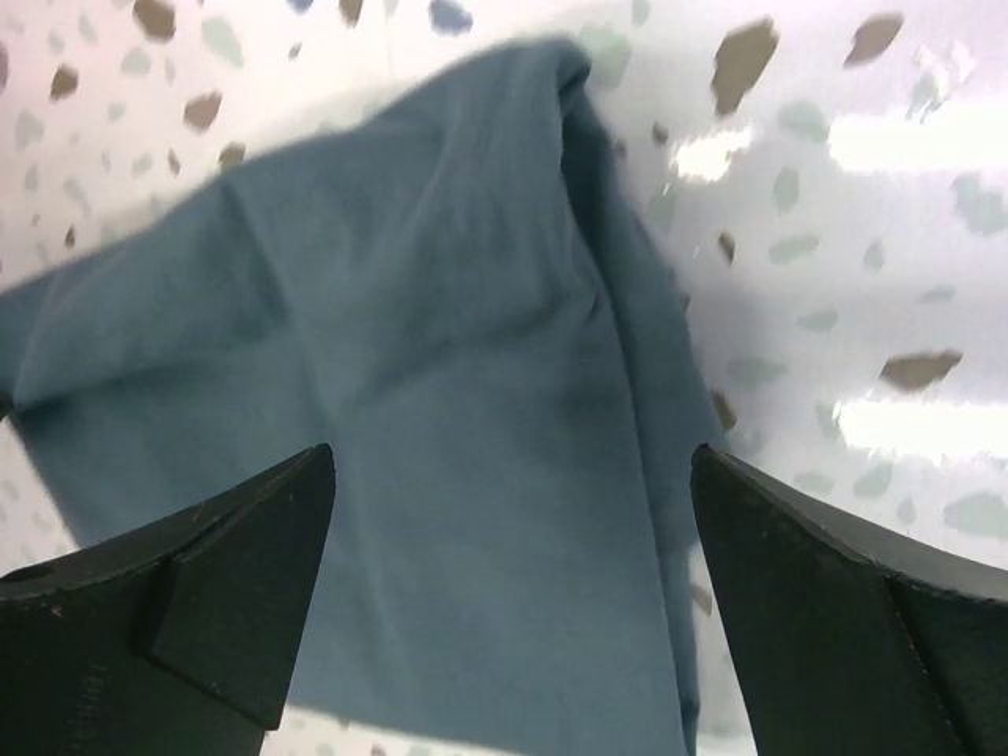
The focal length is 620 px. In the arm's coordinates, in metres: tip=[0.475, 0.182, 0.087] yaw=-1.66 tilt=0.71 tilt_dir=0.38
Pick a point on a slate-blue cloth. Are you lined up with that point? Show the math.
Slate-blue cloth: pixel (429, 292)
Spot straight below the gripper: (577, 401)
Gap right in the picture ≈ -0.048 m
Gap up in the picture ≈ 0.034 m
Picture right, in the arm's axes = (cos(yaw), sin(yaw)) = (cos(-1.66), sin(-1.66)) = (-0.089, -0.996)
Picture up, in the arm's axes = (-sin(yaw), cos(yaw)) = (0.996, -0.089)
Move = gap right × picture right + gap up × picture up = -0.048 × (-0.089, -0.996) + 0.034 × (0.996, -0.089) = (0.038, 0.045) m
Goal = tip + move = (0.475, 0.182) + (0.038, 0.045) = (0.513, 0.227) m
Distance to move = √(0.038² + 0.045²) = 0.059 m
Lined up (within 0.02 m)? 0.059 ≥ 0.02, so no
